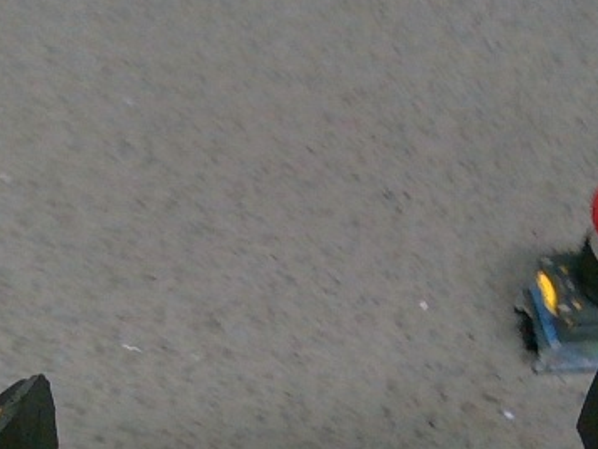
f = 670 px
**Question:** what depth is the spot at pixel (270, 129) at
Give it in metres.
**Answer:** 0.324 m

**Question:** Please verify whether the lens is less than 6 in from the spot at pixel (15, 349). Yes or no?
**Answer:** no

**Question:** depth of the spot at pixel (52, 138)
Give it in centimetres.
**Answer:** 31.4 cm

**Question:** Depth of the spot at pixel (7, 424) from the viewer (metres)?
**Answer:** 0.080 m

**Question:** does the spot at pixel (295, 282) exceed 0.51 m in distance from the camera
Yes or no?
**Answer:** no

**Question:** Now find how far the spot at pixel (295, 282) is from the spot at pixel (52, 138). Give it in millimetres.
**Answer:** 140 mm

